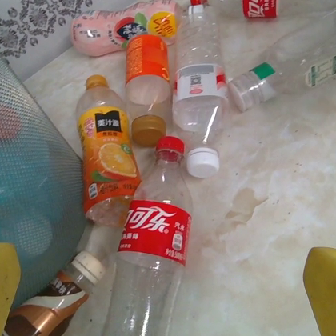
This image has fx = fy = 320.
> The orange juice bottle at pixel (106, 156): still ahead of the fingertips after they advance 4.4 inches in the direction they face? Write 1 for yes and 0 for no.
1
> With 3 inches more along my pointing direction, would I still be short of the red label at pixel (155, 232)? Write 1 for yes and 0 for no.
1
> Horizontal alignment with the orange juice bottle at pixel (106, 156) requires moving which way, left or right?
Left
